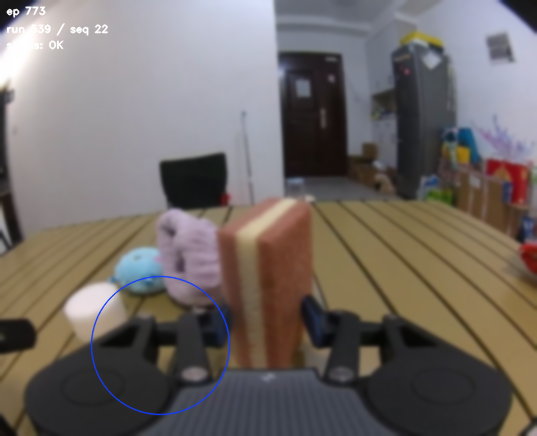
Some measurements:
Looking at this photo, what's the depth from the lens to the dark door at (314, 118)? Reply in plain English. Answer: From the viewpoint of this photo, the dark door at (314, 118) is 3.58m away.
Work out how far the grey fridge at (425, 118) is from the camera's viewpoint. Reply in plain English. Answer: The estimated depth of the grey fridge at (425, 118) from the camera is 1.93m.
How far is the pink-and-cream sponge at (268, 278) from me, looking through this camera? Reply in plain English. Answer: The distance between the camera and the pink-and-cream sponge at (268, 278) comes out to 0.11m.
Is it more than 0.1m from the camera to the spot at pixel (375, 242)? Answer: yes
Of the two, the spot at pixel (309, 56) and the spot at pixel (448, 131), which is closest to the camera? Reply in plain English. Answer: Of the spot at pixel (309, 56) and the spot at pixel (448, 131), the one in front from the camera's view is the spot at pixel (448, 131).
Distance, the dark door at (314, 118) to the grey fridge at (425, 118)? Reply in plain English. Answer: The dark door at (314, 118) and the grey fridge at (425, 118) sit about 1.99m from each other.
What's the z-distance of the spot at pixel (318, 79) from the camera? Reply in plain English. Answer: The distance between the camera and the spot at pixel (318, 79) comes out to 3.33m.
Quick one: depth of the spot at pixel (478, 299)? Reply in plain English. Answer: The scene depth at the spot at pixel (478, 299) is 0.18m.
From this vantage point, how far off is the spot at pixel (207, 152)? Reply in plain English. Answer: The distance between the lens and the spot at pixel (207, 152) is 1.61m.
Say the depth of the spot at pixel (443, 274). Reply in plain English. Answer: Judging by eye, the spot at pixel (443, 274) is 0.24m from the camera.
